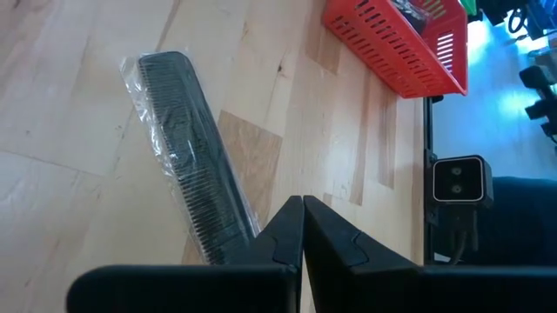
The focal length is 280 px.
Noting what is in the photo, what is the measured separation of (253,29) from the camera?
0.628 ft

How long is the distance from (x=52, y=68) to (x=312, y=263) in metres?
0.13

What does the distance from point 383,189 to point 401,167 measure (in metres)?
0.04

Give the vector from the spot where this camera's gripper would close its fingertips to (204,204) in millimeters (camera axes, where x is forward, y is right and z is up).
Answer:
(40, -50, -5)

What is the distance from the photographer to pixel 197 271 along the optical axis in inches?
1.34

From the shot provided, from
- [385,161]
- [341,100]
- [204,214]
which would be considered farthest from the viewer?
[385,161]

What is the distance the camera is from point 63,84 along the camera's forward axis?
12.2cm

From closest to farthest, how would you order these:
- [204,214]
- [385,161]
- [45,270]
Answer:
1. [45,270]
2. [204,214]
3. [385,161]

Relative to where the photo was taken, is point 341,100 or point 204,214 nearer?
point 204,214

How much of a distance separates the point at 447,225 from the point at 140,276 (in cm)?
30.5

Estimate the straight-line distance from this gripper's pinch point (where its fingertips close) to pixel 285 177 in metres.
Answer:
0.08

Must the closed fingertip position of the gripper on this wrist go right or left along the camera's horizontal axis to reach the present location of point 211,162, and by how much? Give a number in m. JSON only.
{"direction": "left", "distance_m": 0.048}

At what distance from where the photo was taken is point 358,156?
23.6 cm

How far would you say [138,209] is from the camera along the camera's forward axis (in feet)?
0.43

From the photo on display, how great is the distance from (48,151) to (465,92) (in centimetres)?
29.9

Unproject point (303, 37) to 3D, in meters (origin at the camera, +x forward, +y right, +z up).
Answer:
(0.220, 0.018, 0.095)

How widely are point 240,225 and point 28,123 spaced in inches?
4.15

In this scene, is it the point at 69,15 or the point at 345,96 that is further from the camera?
the point at 345,96

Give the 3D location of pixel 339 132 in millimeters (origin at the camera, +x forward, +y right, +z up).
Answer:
(227, 48, 22)

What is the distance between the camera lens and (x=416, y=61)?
0.24m

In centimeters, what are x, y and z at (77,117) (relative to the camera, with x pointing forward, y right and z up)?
(12.3, -8.9, 1.8)

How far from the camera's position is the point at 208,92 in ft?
0.54

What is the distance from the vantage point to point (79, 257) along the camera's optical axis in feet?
0.38

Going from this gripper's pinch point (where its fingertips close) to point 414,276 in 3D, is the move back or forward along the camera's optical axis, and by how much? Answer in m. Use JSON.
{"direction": "back", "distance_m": 0.074}

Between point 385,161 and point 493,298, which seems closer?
point 493,298

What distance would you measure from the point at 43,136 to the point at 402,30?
23.0cm

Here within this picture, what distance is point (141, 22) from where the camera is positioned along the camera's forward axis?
0.480ft
